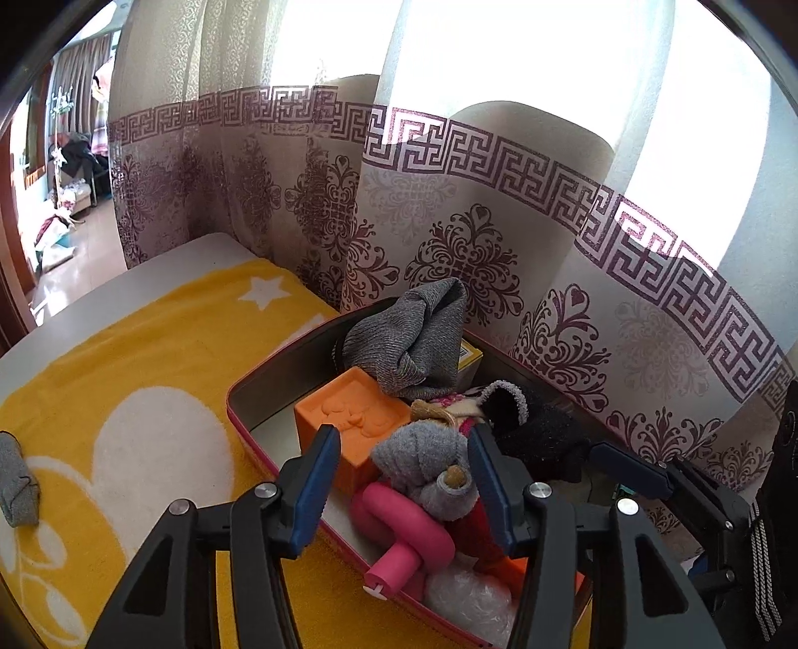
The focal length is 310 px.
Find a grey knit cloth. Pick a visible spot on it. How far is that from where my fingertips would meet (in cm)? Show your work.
Where the fingertips would meet: pixel (403, 431), depth ≈ 13.1 cm
Grey knit cloth: pixel (408, 345), depth ≈ 17.2 cm
Ahead = object depth - fingertip depth = 17.2 - 13.1 = 4.1 cm
Right of the fingertips ≈ 0.3 cm
Down from the fingertips ≈ -3.8 cm
Distance = √(ahead² + right² + down²) = √(4.1² + 0.3² + (-3.8)²) = 5.6 cm
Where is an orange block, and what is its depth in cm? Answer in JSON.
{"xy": [350, 402], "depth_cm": 18.1}
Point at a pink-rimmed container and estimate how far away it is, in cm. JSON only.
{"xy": [262, 400], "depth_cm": 19.9}
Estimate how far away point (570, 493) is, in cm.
20.6
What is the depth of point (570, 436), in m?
0.154
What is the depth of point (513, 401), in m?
0.163
